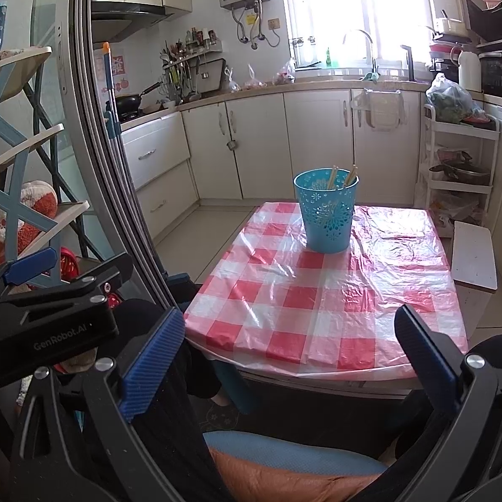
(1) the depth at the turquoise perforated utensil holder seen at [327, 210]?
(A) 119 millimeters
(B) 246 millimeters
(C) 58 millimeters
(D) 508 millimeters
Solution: D
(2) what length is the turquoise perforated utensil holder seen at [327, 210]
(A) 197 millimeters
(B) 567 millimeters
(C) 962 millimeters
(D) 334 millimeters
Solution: A
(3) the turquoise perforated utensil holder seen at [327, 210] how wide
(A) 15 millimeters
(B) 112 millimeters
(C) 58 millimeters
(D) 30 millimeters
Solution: B
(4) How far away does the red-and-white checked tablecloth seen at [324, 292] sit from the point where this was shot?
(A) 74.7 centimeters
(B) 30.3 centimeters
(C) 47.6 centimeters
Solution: C
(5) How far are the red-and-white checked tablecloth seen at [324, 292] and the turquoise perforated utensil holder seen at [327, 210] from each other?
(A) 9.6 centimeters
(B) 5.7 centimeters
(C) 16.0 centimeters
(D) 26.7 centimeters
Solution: C
